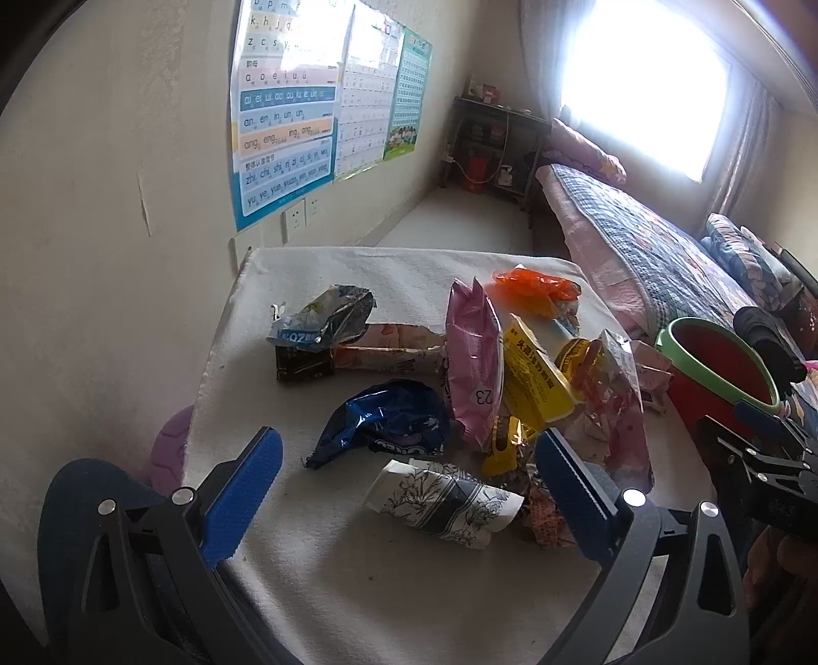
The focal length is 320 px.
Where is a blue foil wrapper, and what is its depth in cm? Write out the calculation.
Pixel: (402, 416)
Edge pixels: (370, 387), (378, 451)
Size in pixels = √((378 − 370)² + (451 − 387)²) = 64 px
True size ≈ 4.7 cm
Distance from the camera = focal length × true size / size in pixels = 320 × 4.7 / 64 = 23.5 cm
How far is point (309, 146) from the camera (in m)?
0.63
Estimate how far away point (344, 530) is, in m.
0.18
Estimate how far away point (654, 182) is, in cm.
175.1
